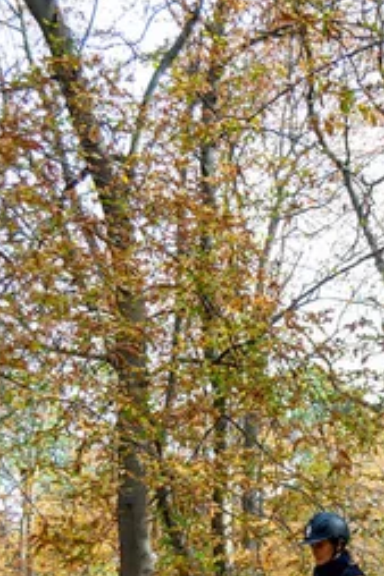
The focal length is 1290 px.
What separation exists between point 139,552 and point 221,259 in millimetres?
4065

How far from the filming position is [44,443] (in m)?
14.2

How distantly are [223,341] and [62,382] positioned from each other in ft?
7.21

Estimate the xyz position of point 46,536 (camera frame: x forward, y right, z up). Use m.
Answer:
(14.89, -1.69, -2.88)

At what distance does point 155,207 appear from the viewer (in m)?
14.5

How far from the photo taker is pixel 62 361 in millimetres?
12823

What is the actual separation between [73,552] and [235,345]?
475cm

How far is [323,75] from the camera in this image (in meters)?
12.7

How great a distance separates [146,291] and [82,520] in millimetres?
5170

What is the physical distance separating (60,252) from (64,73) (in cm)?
454

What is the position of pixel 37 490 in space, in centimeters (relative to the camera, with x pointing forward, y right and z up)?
(2362, -283, -372)

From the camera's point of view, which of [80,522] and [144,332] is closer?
[144,332]

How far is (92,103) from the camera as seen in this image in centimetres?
1542

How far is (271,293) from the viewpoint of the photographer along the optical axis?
1655cm

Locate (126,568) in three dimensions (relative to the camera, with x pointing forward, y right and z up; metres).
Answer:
(16.38, -0.86, -3.59)

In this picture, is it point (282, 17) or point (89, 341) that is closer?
point (282, 17)

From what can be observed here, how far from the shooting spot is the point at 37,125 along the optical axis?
38.9ft

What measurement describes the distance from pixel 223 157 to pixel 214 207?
1854mm

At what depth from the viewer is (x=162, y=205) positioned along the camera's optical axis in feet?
48.2

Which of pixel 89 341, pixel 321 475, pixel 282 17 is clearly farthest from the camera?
pixel 321 475

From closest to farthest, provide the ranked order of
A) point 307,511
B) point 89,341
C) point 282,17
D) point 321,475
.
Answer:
1. point 282,17
2. point 89,341
3. point 321,475
4. point 307,511

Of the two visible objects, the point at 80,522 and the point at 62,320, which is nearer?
the point at 62,320

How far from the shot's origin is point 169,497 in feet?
57.5
